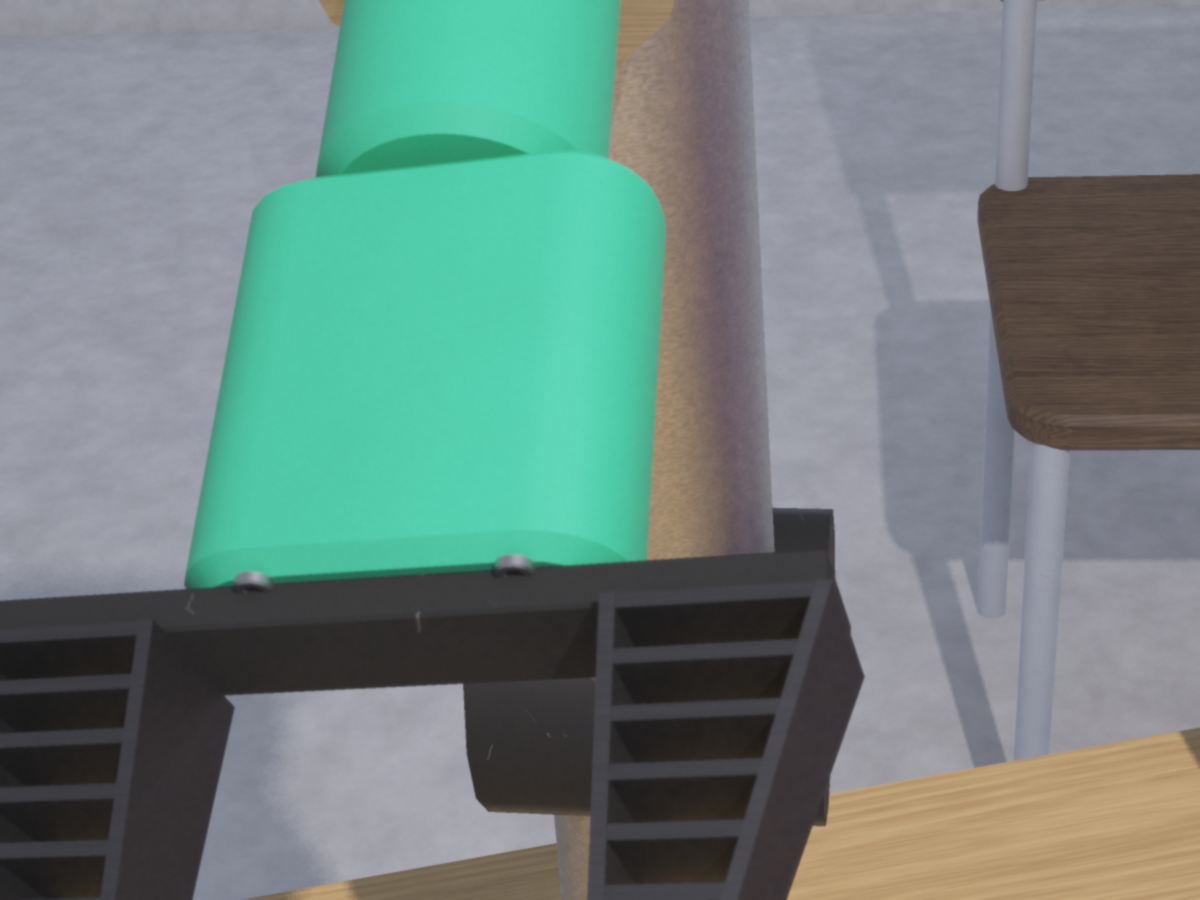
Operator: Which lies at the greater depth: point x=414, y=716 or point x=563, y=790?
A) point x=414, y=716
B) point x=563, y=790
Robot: A
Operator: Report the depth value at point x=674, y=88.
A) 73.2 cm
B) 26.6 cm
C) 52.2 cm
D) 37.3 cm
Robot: D
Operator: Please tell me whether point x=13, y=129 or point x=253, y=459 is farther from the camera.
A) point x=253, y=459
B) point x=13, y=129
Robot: B
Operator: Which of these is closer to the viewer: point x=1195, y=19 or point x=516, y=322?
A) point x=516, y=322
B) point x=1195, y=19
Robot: A
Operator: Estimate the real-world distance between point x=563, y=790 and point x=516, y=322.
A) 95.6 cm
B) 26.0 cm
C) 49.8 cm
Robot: B
